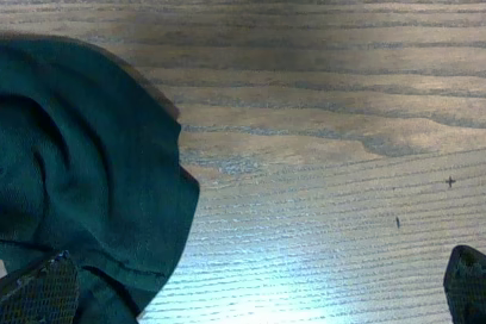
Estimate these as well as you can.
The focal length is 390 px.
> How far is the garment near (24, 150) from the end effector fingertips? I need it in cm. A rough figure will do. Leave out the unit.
13
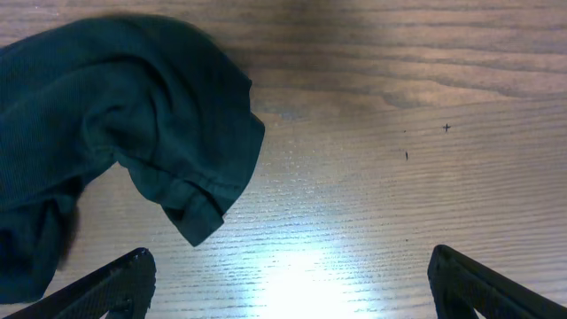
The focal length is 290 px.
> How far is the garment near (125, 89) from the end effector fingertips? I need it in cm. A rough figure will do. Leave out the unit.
15
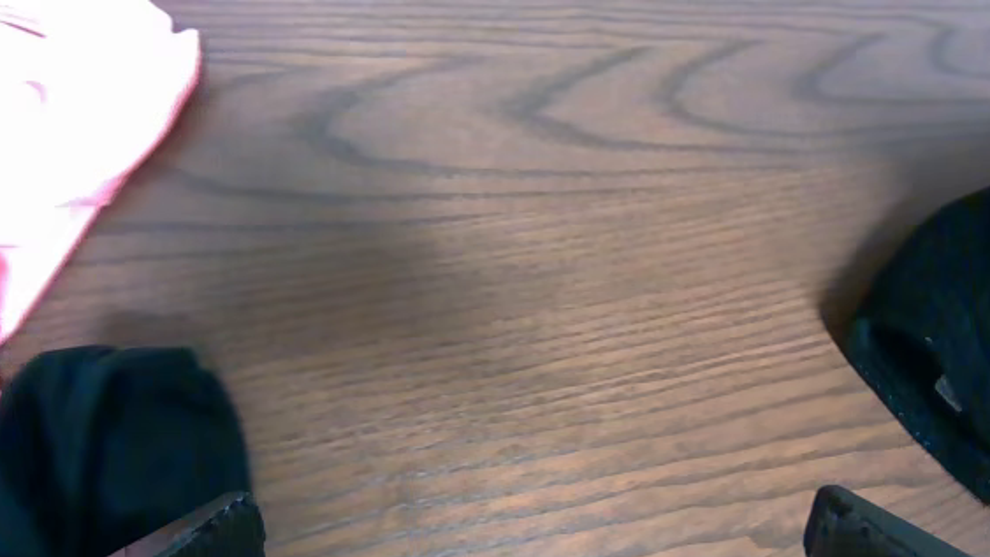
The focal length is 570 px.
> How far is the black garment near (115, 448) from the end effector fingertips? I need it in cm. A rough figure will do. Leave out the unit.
15
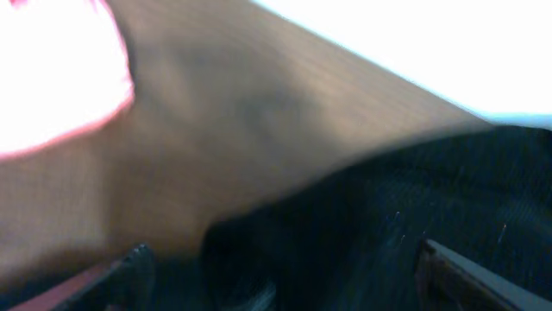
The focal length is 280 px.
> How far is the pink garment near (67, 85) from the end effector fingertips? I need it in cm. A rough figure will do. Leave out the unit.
14
